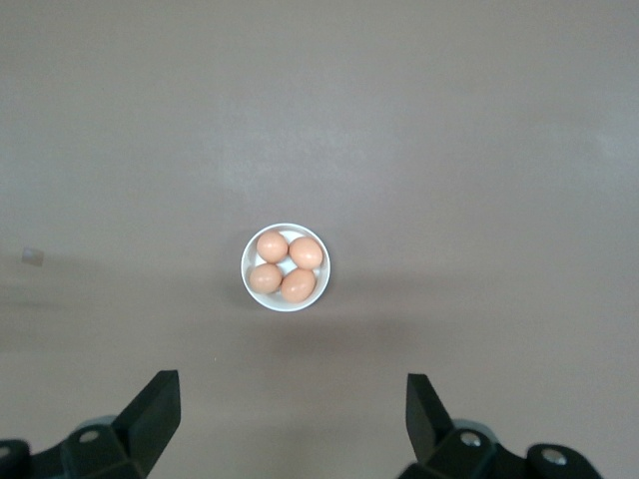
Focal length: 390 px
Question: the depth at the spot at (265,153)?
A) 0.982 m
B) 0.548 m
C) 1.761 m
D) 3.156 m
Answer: B

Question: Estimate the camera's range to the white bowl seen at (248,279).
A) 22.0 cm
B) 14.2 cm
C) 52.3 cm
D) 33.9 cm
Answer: C

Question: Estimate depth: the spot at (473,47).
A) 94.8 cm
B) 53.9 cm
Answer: B

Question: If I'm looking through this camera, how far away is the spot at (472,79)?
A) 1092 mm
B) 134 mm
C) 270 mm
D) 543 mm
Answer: D

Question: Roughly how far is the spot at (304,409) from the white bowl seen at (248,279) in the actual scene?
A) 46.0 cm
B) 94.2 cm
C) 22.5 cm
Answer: C

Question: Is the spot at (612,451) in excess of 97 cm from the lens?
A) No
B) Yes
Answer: A

